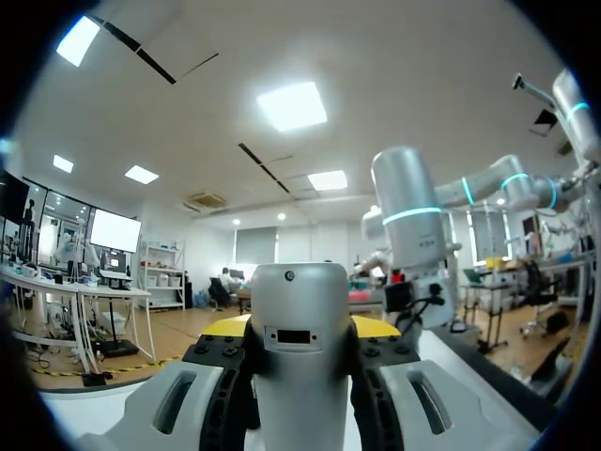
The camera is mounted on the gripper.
Check whether point (448, 105) lies at a greater depth than point (181, 186). -> No.
I'm checking: point (277, 166) further than 1 meter from the camera? -> Yes.
What's the depth of point (242, 277) in this frame? A rough figure will do. -> 5.4 meters.
distance camera point (265, 224)
A rough figure will do. -> 5.5 meters.
i need the depth for point (266, 145)
A rough figure will do. -> 2.5 meters.
